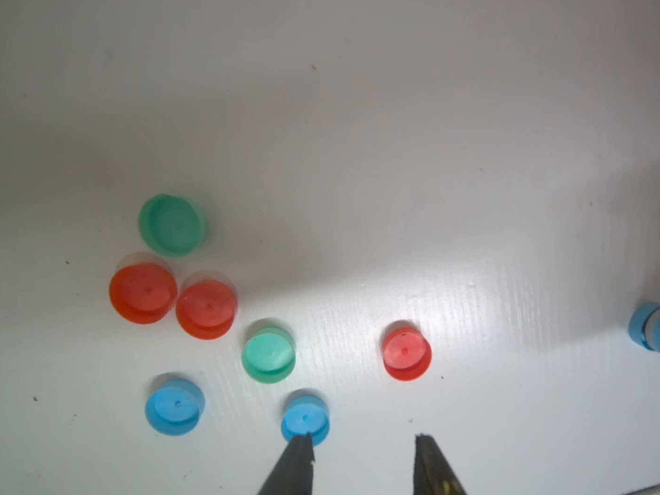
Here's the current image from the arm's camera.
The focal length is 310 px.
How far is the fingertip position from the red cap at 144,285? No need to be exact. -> 12 centimetres.
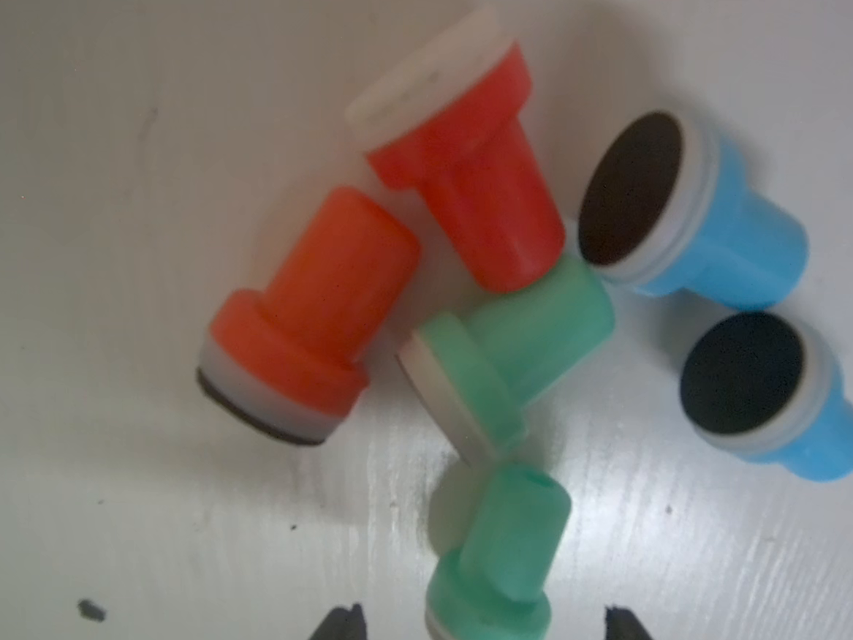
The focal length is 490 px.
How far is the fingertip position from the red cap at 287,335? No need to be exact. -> 6 centimetres.
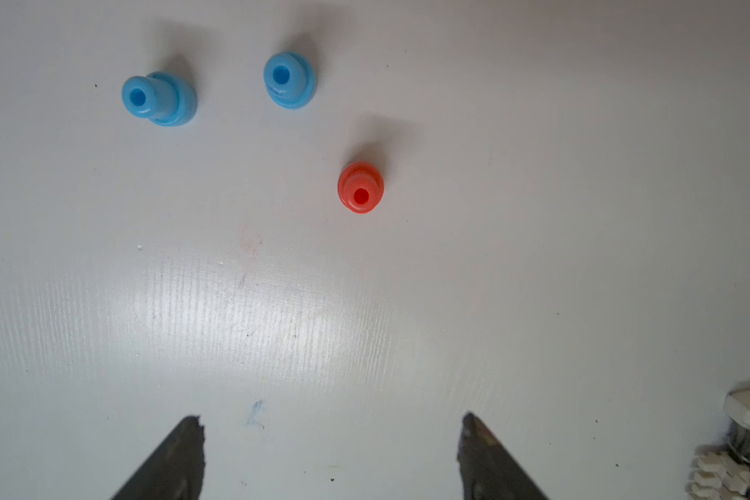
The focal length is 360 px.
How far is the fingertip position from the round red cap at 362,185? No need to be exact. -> 12 centimetres.
